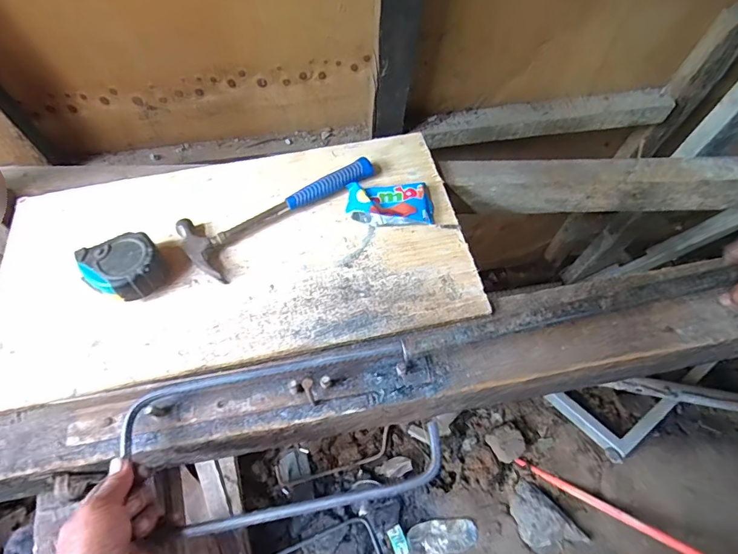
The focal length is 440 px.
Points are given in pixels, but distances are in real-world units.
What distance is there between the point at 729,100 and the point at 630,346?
0.694 m

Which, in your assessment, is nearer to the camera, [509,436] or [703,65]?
[703,65]

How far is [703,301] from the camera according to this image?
0.532m

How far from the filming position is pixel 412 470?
1234 millimetres

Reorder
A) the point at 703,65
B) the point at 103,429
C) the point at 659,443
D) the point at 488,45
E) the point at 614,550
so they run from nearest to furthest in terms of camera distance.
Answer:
the point at 103,429
the point at 488,45
the point at 703,65
the point at 614,550
the point at 659,443

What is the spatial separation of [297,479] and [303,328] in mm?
896

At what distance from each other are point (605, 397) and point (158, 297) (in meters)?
1.232

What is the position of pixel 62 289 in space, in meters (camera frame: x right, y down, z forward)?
(-0.368, 0.015, 0.529)

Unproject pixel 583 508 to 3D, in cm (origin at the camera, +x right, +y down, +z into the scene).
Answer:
(55.0, 59.5, 113.0)

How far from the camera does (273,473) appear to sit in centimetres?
126.3

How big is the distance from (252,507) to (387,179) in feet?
3.236

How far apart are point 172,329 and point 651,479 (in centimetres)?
125.6

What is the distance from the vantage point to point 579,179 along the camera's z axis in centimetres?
65.1

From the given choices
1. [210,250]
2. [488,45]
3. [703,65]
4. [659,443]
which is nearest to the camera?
[210,250]

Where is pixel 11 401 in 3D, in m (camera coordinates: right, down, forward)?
(-0.378, 0.132, 0.466)

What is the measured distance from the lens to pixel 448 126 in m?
0.873

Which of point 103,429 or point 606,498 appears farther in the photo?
point 606,498

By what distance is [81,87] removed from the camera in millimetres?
681

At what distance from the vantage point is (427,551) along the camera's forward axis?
1.092 metres

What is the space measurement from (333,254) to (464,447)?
92.8 centimetres

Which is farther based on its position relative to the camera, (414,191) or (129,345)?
(414,191)

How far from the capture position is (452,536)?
43.46 inches

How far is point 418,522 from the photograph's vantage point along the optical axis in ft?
3.728
